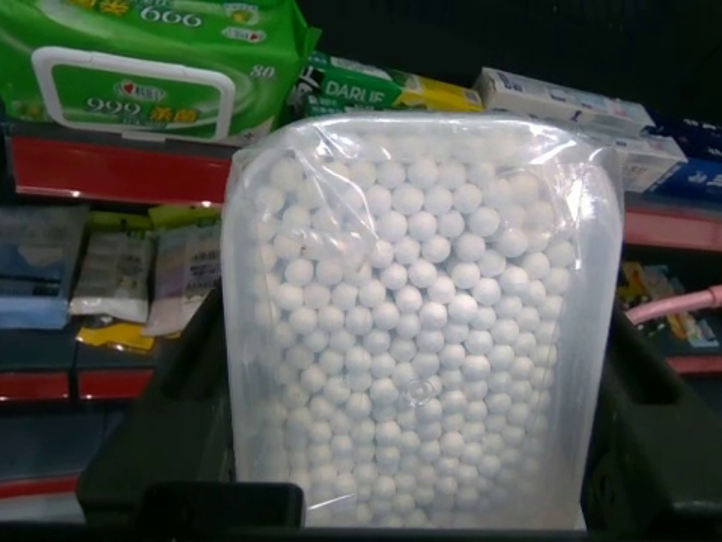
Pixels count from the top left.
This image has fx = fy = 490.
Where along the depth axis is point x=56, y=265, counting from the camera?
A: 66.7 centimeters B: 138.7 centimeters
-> A
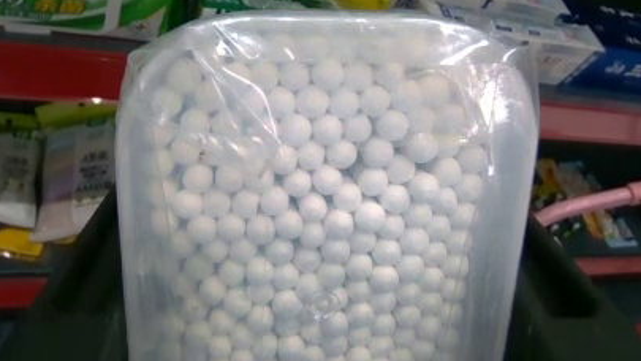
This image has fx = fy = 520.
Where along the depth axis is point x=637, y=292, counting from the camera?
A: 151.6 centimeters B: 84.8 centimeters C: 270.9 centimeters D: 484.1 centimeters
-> A
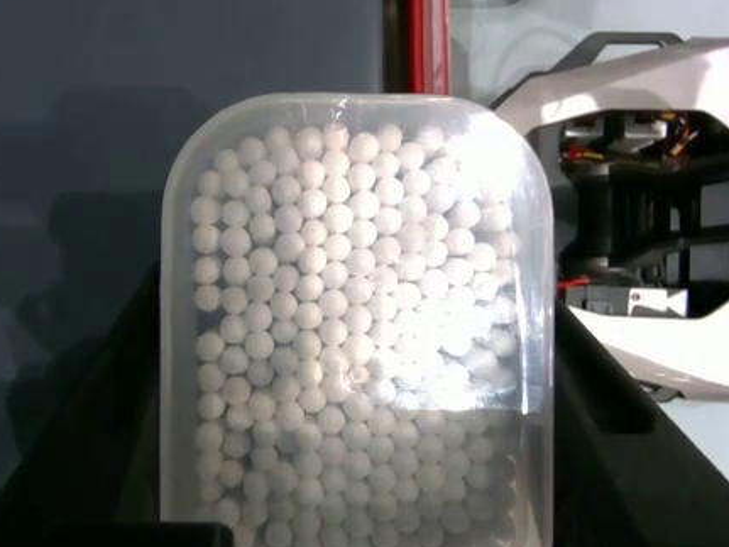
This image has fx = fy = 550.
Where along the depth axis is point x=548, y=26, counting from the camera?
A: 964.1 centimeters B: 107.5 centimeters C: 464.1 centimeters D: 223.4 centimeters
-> B
